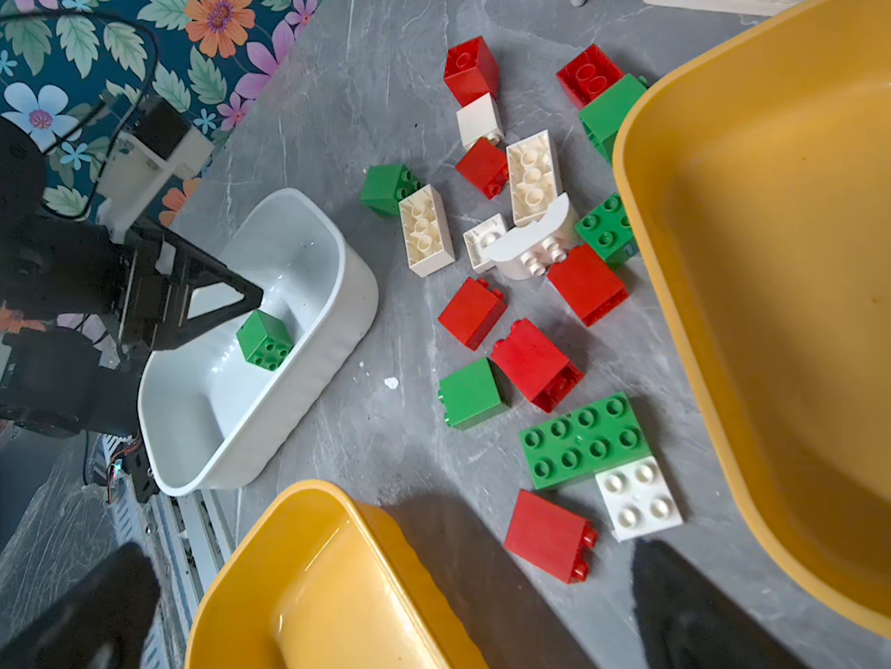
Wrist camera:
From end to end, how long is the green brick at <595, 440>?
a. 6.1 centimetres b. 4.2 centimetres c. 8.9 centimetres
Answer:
a
